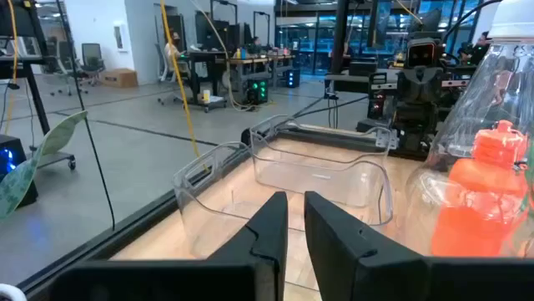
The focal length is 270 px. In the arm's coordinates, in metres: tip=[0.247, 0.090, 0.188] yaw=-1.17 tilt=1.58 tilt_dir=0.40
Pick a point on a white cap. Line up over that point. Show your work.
White cap: pixel (512, 28)
Going straight down, the gripper lands: below the picture
Error right in the picture ≈ 0.123 m
Error up in the picture ≈ 0.068 m
Picture right, in the arm's axes = (cos(yaw), sin(yaw)) = (cos(-1.17), sin(-1.17)) = (0.390, -0.921)
Picture up, in the arm's axes = (-sin(yaw), cos(yaw)) = (0.921, 0.390)
Move = error right * picture right + error up * picture up = 0.123 * (0.390, -0.921) + 0.068 * (0.921, 0.390) = (0.111, -0.087) m
Goal = tip + move = (0.247, 0.090) + (0.111, -0.087) = (0.358, 0.003) m
Distance to move = sqrt(0.111^2 + (-0.087)^2) = 0.141 m
Lined up before moving (within 0.02 m)? 0.141 >= 0.02, so no
